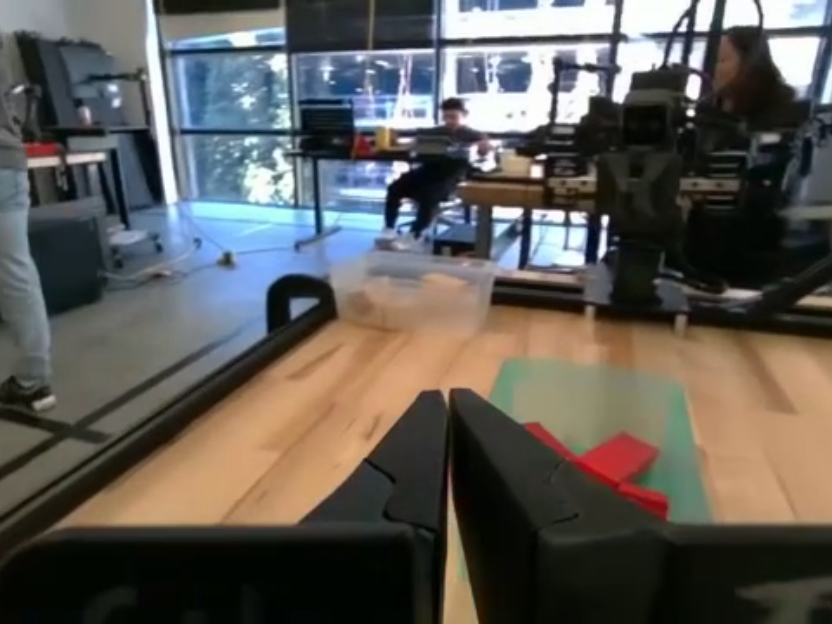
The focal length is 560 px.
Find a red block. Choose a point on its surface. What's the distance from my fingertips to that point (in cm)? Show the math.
Where the fingertips would meet: pixel (446, 416), depth ≈ 11.0 cm
Red block: pixel (621, 458), depth ≈ 37.3 cm
Ahead = object depth − fingertip depth = 37.3 − 11.0 = 26.3 cm
Right of the fingertips ≈ 14.2 cm
Down from the fingertips ≈ 7.5 cm
Straight-line distance = √(ahead² + right² + down²) = √(26.3² + 14.2² + 7.5²) = 30.8 cm
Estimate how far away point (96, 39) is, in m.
4.638
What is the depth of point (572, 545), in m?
0.050
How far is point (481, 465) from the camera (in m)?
0.078
